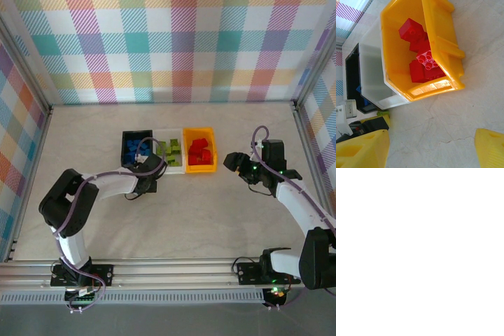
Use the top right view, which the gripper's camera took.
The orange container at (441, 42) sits 18 centimeters from the camera.
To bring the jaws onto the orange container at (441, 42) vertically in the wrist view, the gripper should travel 4 centimeters up.
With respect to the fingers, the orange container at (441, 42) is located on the right.
